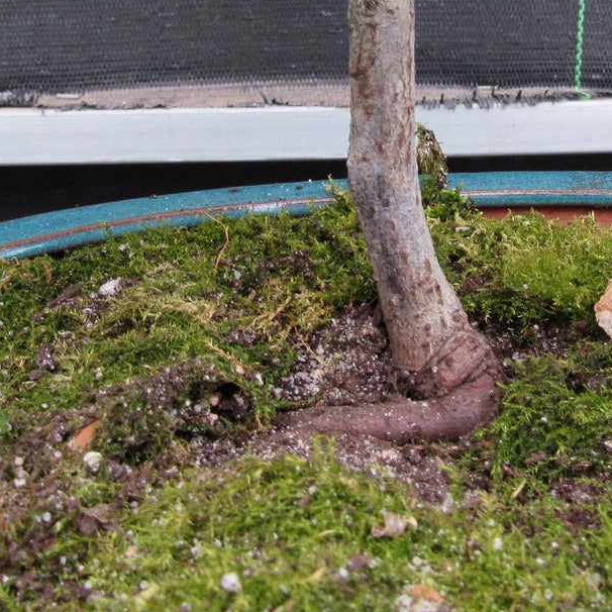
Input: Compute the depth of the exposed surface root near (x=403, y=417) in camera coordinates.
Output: Estimated at 36.6 centimeters.
